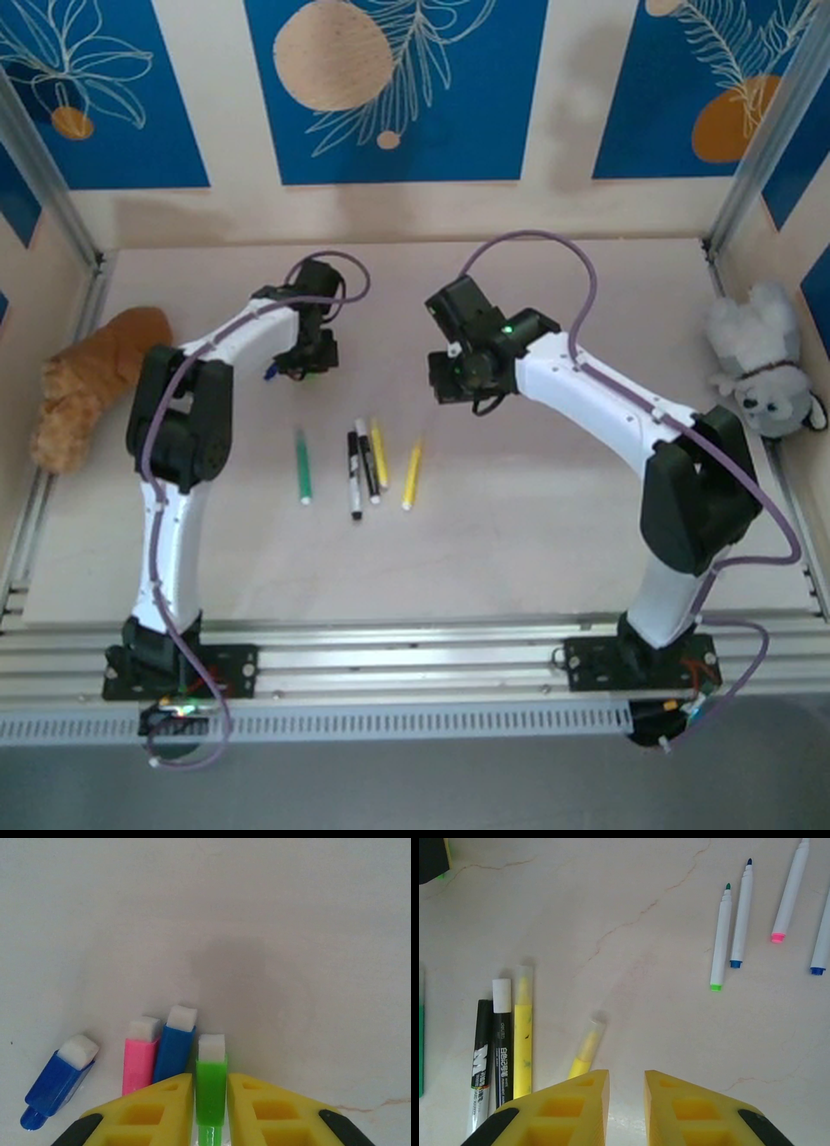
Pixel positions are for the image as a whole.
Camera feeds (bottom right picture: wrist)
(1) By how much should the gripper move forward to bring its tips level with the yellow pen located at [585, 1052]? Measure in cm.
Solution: Estimated 10.3 cm.
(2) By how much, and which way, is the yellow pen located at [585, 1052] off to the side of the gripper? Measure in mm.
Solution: 35 mm to the left, approximately.
